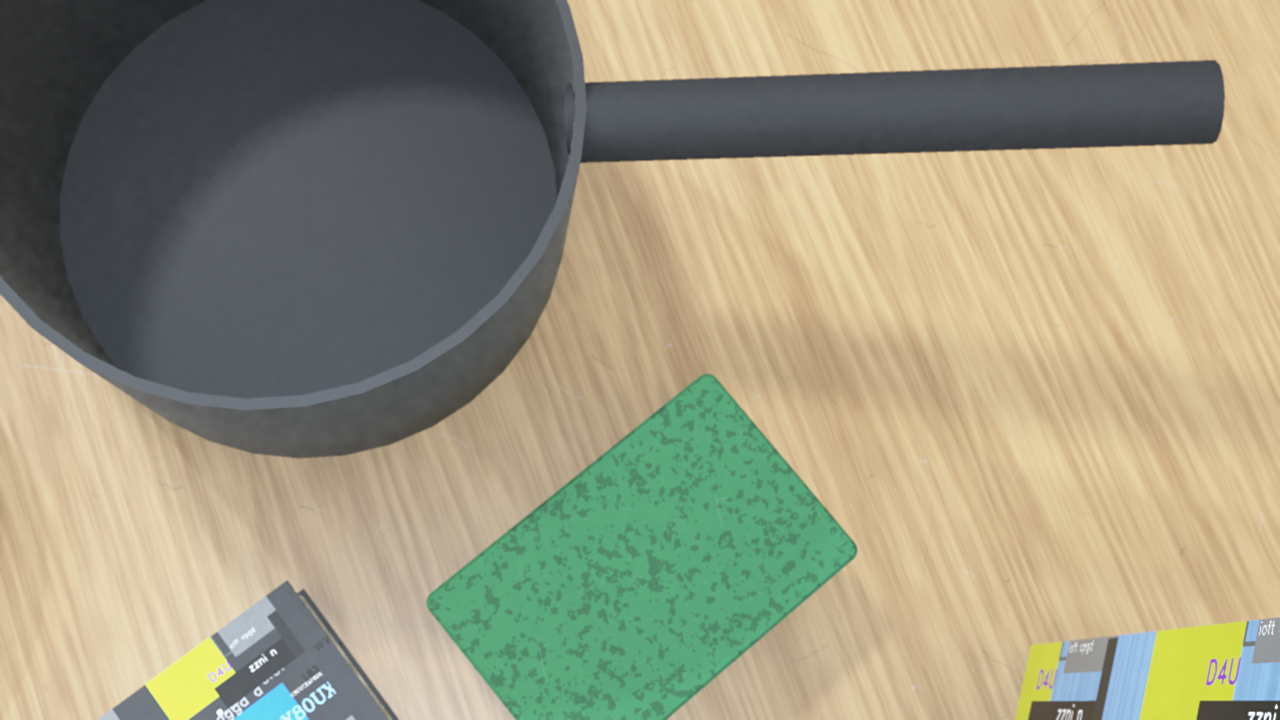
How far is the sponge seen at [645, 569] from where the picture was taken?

44.2 cm from the camera.

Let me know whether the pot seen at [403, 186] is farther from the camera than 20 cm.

Yes

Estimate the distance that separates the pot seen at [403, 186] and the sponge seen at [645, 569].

Around 15.1 cm, point to point.

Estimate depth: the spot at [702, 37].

Roughly 52.1 cm.

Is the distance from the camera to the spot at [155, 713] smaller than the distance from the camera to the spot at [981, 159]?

Yes

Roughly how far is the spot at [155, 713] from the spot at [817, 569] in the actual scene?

Approximately 19.2 cm.

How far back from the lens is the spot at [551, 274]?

45.8 cm, roughly.

